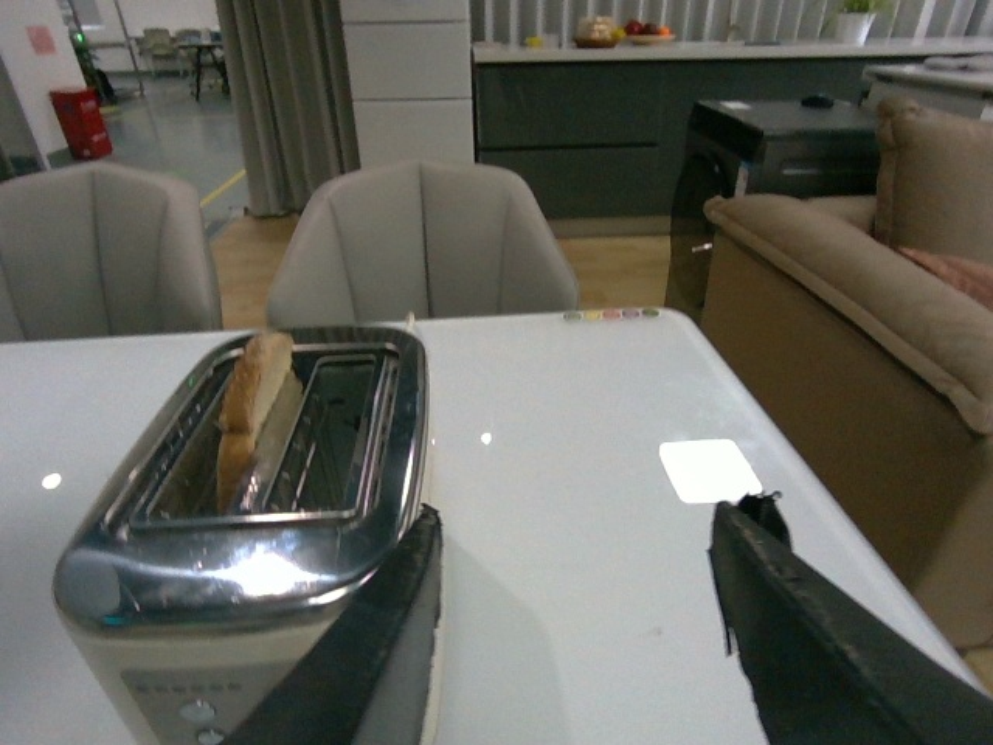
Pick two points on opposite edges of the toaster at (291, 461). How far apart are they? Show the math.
Actual span ≈ 25.5 cm
Edges: (105, 690), (398, 330)
Span in the image = sqrt((398 - 105)^2 + (690 - 330)^2) = 464 px
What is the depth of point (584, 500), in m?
0.560
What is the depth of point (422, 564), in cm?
8.5
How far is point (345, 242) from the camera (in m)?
1.014
